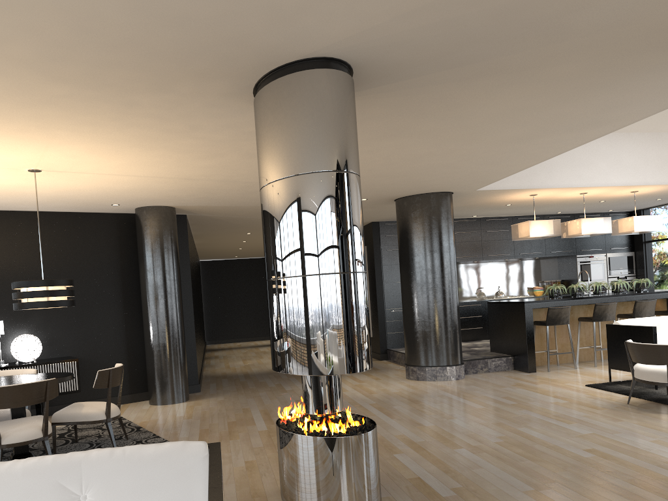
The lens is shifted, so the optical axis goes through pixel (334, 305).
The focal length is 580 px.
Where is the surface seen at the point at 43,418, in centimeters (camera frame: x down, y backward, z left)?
(96, -491, 248)

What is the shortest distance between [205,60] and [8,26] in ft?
3.20

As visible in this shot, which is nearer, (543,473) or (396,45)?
(396,45)

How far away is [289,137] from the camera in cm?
340

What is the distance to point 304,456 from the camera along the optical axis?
11.4 ft

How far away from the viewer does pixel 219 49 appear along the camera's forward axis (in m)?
3.13

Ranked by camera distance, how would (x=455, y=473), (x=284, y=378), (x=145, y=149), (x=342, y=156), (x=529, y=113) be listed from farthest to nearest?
1. (x=284, y=378)
2. (x=145, y=149)
3. (x=529, y=113)
4. (x=455, y=473)
5. (x=342, y=156)

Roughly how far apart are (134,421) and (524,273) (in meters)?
9.02

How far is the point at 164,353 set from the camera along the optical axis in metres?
7.90

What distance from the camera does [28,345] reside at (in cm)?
706

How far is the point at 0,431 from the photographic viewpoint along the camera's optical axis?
4.77m

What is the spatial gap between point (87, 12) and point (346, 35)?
1.28 m

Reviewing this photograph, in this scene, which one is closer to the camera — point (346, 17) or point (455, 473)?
point (346, 17)

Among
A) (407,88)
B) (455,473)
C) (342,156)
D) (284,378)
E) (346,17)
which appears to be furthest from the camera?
(284,378)

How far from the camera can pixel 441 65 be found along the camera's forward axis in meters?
3.57

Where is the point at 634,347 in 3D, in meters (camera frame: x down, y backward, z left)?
(0.42, -5.84, -3.05)

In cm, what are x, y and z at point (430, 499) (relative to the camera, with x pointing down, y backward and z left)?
(125, -372, -62)

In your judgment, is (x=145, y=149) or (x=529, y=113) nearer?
(x=529, y=113)

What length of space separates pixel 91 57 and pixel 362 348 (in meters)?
2.20

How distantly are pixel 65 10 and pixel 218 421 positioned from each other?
478cm

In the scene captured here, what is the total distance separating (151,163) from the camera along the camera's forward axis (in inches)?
218

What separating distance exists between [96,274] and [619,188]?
26.5 ft

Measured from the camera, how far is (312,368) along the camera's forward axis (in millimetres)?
3399
